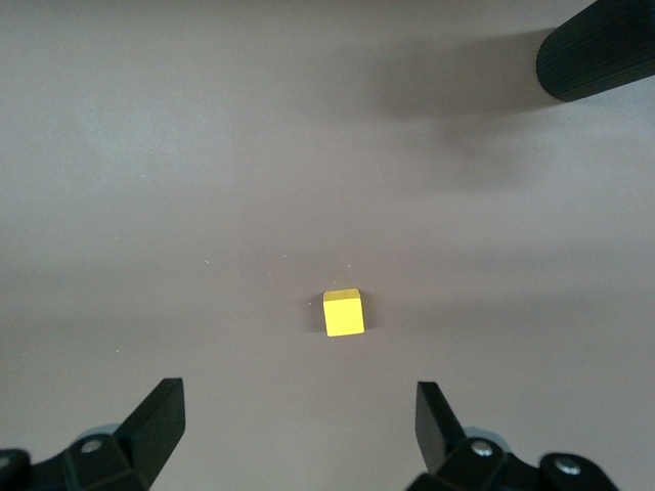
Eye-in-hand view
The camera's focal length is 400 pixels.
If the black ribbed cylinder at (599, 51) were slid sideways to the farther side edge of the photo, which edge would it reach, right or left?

left

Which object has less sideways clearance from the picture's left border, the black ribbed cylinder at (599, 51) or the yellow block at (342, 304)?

the yellow block

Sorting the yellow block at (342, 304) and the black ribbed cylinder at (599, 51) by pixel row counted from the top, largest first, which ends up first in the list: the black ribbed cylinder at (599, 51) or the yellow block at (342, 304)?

the yellow block

